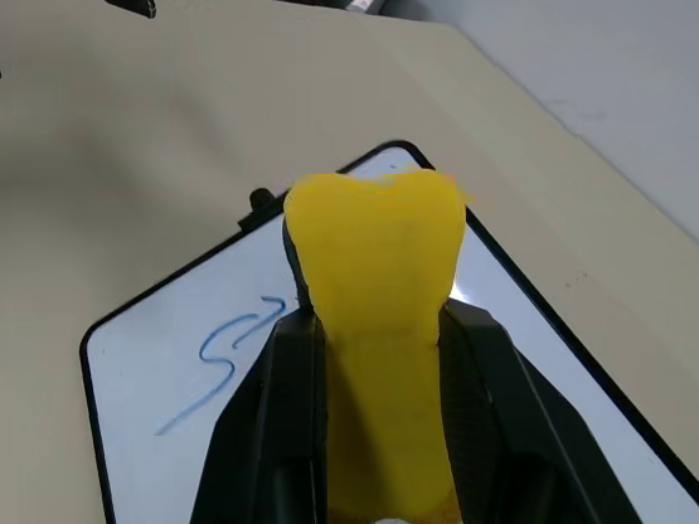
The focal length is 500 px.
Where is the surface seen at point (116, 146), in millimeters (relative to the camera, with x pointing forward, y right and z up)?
(361, -172, 85)

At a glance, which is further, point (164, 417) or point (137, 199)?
point (137, 199)

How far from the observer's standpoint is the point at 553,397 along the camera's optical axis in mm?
70

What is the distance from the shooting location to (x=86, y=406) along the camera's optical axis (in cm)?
23.7

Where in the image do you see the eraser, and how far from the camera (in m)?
[377, 313], 0.094 m

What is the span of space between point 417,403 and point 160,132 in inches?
14.14

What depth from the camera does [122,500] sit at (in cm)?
21.0

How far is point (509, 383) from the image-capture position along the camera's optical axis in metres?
0.070

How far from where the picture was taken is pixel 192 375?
0.744 feet

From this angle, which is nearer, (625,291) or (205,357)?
(205,357)

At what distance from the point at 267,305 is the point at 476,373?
16.8 cm

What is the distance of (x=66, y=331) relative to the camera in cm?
25.9

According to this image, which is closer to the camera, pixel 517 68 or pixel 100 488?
pixel 100 488

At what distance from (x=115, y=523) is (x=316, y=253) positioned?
18.7 centimetres

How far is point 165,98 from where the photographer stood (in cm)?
41.7

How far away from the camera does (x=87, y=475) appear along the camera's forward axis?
0.217 meters

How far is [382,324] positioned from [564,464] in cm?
4.0

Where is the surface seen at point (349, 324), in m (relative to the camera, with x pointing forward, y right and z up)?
(0.094, 0.000, -0.012)
